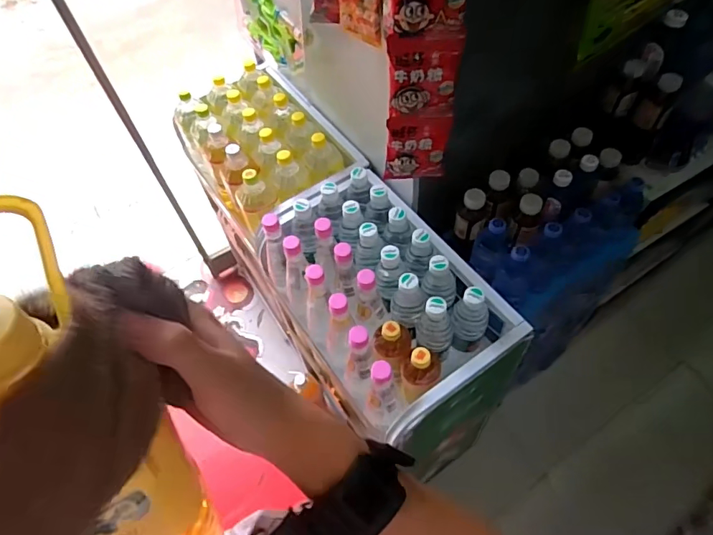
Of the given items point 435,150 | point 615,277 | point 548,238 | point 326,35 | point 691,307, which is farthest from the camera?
point 691,307

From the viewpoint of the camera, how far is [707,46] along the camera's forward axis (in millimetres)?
1060

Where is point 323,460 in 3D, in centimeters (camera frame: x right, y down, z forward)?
(-1.9, 11.1, 27.7)

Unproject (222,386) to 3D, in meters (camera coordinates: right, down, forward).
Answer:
(-0.069, 0.061, 0.248)

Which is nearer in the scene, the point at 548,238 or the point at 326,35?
the point at 548,238

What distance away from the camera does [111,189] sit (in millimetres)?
2237

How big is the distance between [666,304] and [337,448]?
1677 millimetres

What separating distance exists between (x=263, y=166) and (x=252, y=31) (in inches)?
12.40

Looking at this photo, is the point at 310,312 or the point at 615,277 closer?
the point at 310,312

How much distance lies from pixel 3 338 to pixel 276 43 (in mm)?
965

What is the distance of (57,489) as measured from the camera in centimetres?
16.6

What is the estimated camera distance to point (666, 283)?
61.78 inches

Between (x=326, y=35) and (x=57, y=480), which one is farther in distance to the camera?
(x=326, y=35)

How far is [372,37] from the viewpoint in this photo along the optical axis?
2.442 feet

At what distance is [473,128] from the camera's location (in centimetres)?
102.0

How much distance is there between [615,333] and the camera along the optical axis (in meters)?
1.575

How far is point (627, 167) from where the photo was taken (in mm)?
1109

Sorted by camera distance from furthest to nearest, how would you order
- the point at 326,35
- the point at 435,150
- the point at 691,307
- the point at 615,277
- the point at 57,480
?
1. the point at 691,307
2. the point at 615,277
3. the point at 326,35
4. the point at 435,150
5. the point at 57,480

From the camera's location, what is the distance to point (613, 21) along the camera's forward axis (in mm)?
860

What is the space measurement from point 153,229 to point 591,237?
1.677m

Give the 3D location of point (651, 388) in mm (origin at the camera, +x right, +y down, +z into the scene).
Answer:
(939, 384, 1530)

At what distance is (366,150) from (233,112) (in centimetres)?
32.1

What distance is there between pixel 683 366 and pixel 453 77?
52.40 inches
